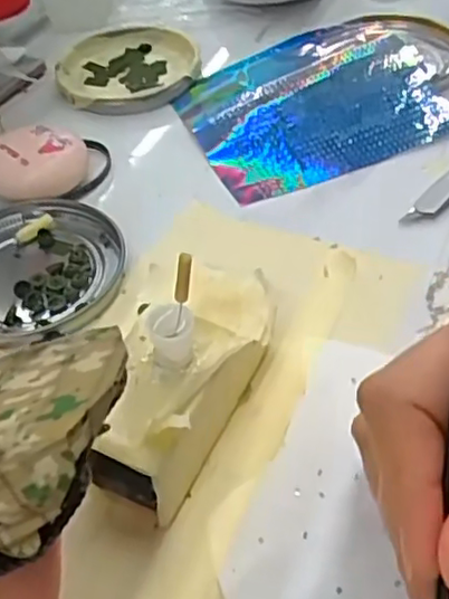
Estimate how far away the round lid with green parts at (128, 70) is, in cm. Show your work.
Opposite edges: (55, 80), (201, 62)
Real span ≈ 8.5 cm
Span in pixels = √((201 - 55)² + (80 - 62)²) = 147 px
Focal length ≈ 710 px
Depth = focal length × real span / span in pixels = 710 × 8.5 / 147 = 41.1 cm
